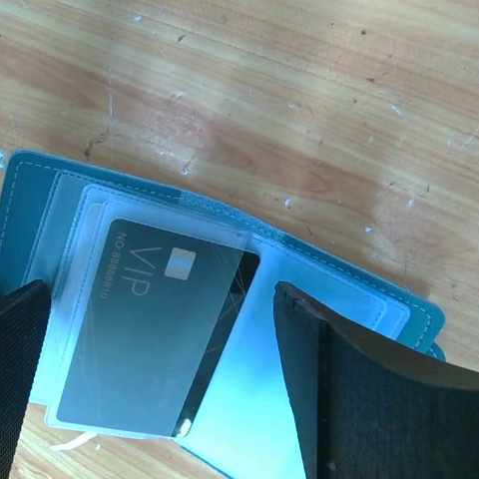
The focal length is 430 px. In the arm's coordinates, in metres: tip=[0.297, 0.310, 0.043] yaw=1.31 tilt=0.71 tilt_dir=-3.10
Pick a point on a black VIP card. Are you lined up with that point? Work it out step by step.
Black VIP card: pixel (172, 279)
Going straight down, the gripper lands at: (161, 292)
Error right in the picture ~ 0.003 m
Error up in the picture ~ 0.004 m
Picture right, in the arm's axes = (cos(yaw), sin(yaw)) = (cos(1.31), sin(1.31)) = (0.258, 0.966)
Picture up, in the arm's axes = (-sin(yaw), cos(yaw)) = (-0.966, 0.258)
Move = error right * picture right + error up * picture up = 0.003 * (0.258, 0.966) + 0.004 * (-0.966, 0.258) = (-0.003, 0.004) m
Goal = tip + move = (0.297, 0.310) + (-0.003, 0.004) = (0.294, 0.314) m
Distance to move = sqrt((-0.003)**2 + 0.004**2) = 0.005 m
Lined up (within 0.02 m)? 0.005 < 0.02, so yes
